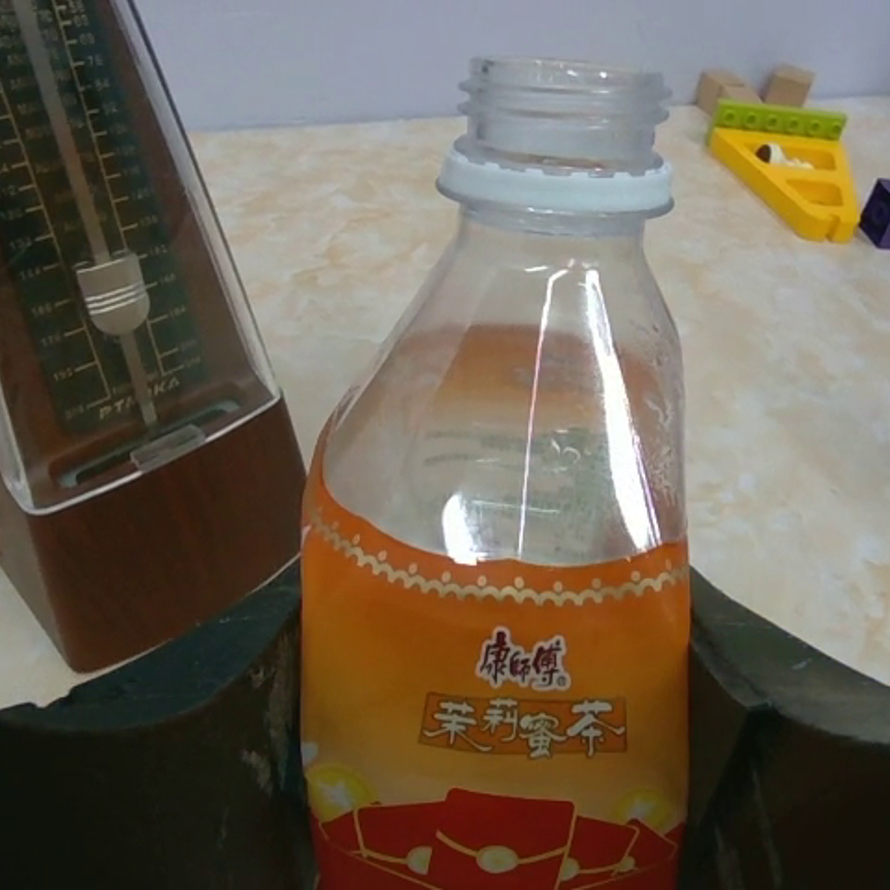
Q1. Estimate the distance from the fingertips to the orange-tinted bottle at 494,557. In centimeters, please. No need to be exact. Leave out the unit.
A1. 6

